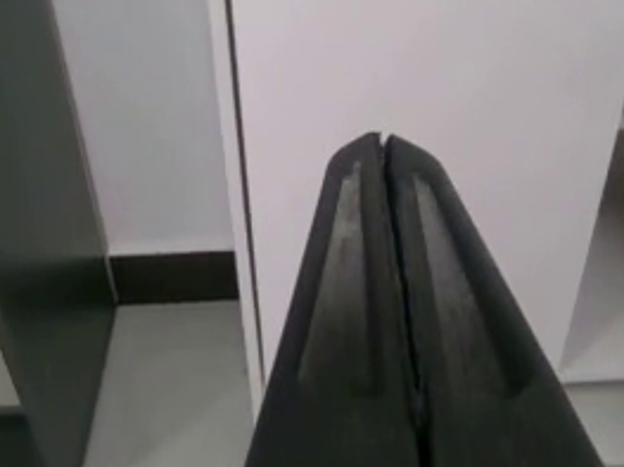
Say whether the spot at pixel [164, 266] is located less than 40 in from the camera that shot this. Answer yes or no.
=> yes
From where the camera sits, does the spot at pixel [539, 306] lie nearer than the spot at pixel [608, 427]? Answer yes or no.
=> yes
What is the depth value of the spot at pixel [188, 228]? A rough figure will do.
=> 33 in
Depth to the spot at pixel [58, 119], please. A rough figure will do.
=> 27 in
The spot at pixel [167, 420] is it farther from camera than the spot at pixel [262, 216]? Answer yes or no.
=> yes
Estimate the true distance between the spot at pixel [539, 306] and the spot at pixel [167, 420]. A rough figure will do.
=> 15 in
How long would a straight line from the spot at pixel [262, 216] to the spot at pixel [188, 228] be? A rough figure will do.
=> 14 in
